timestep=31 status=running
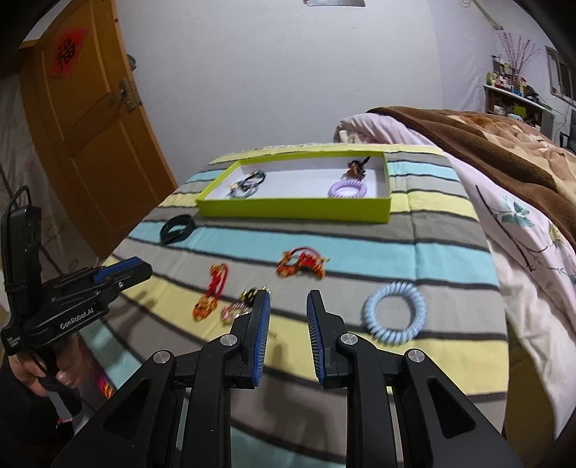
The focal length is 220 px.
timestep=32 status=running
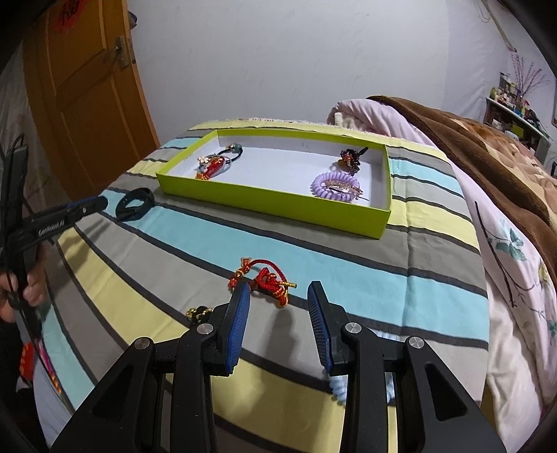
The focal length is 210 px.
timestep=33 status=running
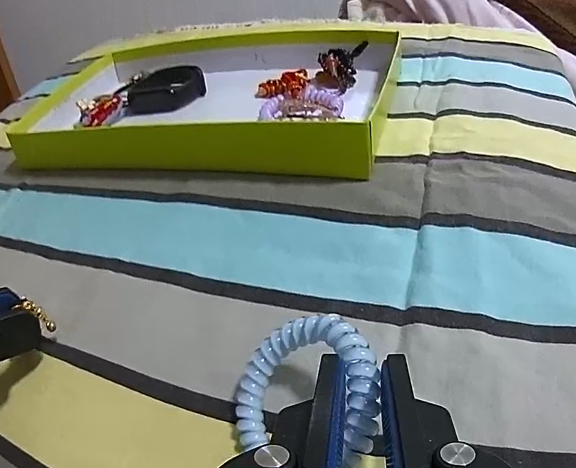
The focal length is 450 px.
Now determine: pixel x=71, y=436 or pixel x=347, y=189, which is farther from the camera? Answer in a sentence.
Between pixel x=71, y=436 and pixel x=347, y=189, the greater distance from the camera belongs to pixel x=347, y=189.
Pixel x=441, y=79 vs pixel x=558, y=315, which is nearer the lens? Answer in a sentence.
When pixel x=441, y=79 and pixel x=558, y=315 are compared by distance to the camera, the closer is pixel x=558, y=315.
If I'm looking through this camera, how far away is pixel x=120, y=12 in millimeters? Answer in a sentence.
Relative to the camera, pixel x=120, y=12 sits at a depth of 1178 mm.
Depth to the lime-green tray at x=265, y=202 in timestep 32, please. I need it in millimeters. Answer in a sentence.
From where the picture was taken, the lime-green tray at x=265, y=202 in timestep 32 is about 203 mm away.
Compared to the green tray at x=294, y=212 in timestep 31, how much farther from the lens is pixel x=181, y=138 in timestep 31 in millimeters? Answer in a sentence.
From the camera, pixel x=181, y=138 in timestep 31 is more distant than the green tray at x=294, y=212 in timestep 31 by 909 mm.
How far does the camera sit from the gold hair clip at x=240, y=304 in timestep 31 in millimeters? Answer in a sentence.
The distance between the camera and the gold hair clip at x=240, y=304 in timestep 31 comes out to 201 mm.
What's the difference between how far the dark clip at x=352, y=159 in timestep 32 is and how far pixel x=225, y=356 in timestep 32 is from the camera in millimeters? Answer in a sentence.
Depth-wise, the dark clip at x=352, y=159 in timestep 32 exceeds pixel x=225, y=356 in timestep 32 by 177 mm.
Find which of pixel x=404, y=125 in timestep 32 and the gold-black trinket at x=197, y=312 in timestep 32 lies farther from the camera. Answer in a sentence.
Between pixel x=404, y=125 in timestep 32 and the gold-black trinket at x=197, y=312 in timestep 32, the object deeper in the scene is pixel x=404, y=125 in timestep 32.
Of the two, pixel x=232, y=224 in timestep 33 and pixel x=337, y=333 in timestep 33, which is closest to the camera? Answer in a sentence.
Of pixel x=232, y=224 in timestep 33 and pixel x=337, y=333 in timestep 33, the one in front from the camera's view is pixel x=337, y=333 in timestep 33.
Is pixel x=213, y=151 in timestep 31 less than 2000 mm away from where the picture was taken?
Yes
